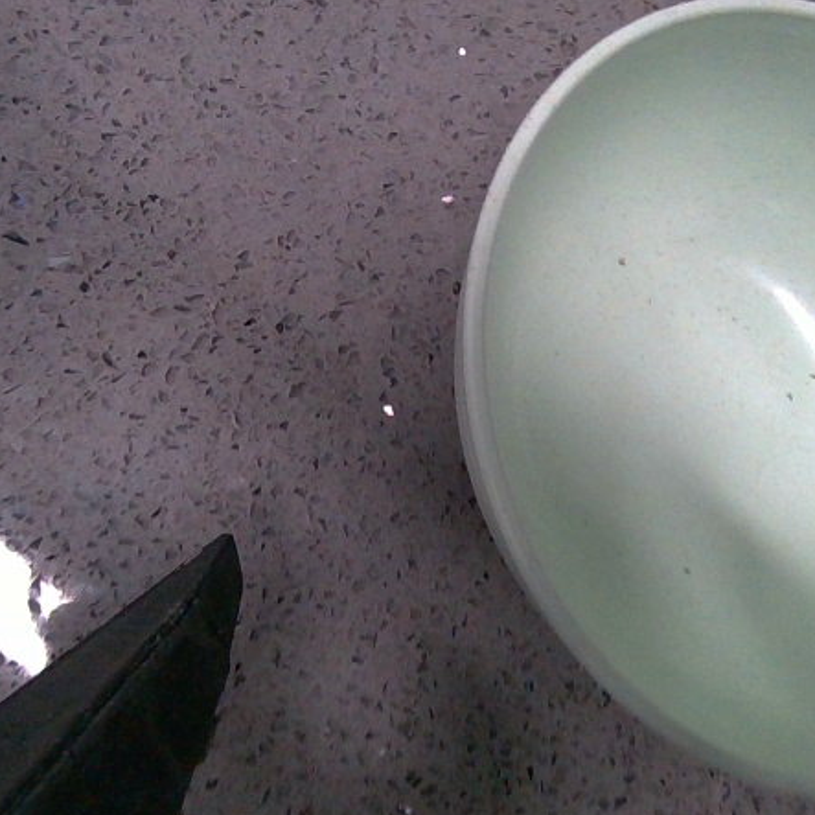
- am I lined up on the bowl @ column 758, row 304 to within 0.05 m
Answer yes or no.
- No.
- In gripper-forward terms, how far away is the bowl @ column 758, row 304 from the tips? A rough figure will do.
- About 8 cm, forward only.
